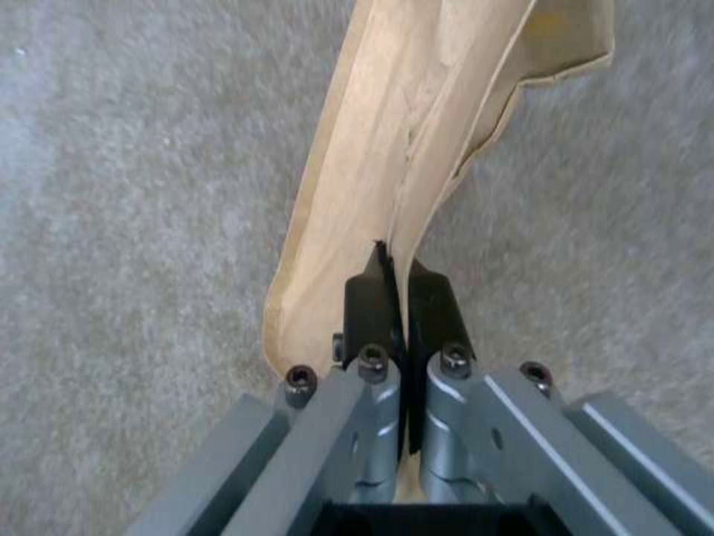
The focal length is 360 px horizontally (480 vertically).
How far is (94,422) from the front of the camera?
1.021 ft

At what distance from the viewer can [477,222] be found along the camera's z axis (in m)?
0.23

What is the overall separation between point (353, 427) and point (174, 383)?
0.864ft

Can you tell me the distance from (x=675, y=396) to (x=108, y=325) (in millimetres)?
407

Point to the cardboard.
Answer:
[387, 171]

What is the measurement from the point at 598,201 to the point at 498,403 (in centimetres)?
18.1

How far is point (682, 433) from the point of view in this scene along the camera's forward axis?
19.7 centimetres

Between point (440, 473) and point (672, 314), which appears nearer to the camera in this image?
point (440, 473)

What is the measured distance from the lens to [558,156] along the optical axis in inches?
8.58

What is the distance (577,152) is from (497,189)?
0.05 meters

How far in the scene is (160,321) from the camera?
11.69 inches

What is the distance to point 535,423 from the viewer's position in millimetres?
70

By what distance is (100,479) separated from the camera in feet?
1.01

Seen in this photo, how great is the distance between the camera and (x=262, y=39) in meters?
0.28

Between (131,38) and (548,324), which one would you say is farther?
(131,38)

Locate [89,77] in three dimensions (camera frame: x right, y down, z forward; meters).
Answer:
(-0.244, -0.129, 0.329)

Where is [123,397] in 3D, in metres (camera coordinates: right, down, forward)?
(-0.198, 0.082, 0.304)
